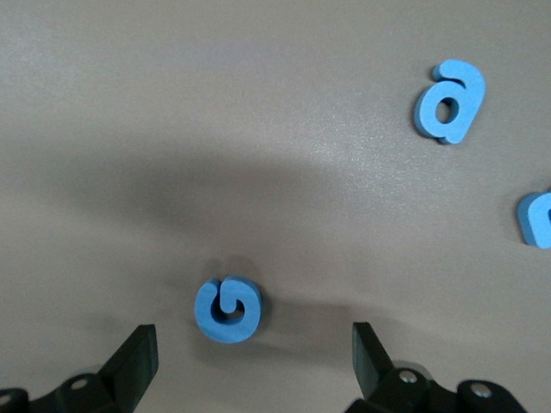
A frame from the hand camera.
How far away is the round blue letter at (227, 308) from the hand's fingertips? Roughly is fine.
2 centimetres

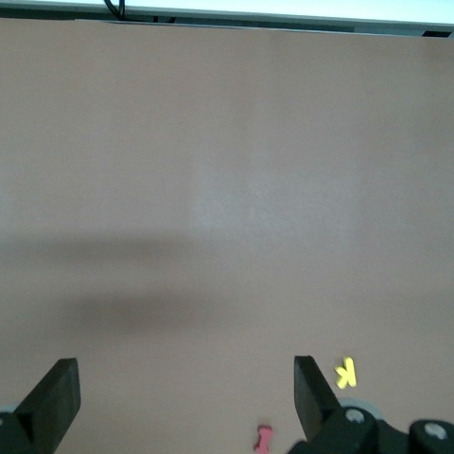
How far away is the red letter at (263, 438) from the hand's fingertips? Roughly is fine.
32 centimetres

